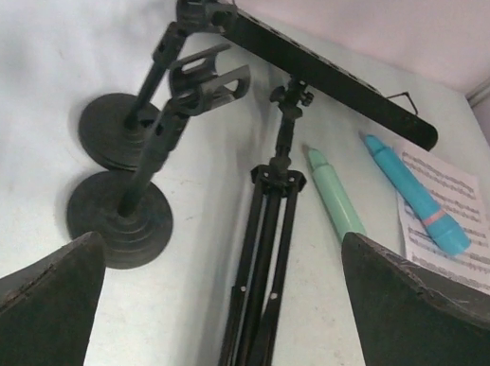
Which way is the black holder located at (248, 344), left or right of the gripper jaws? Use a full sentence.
Horizontally, the black holder located at (248, 344) is offset from the gripper to the right.
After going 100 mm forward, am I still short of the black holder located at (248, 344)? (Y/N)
N.
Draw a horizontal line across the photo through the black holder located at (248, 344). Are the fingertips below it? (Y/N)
N.
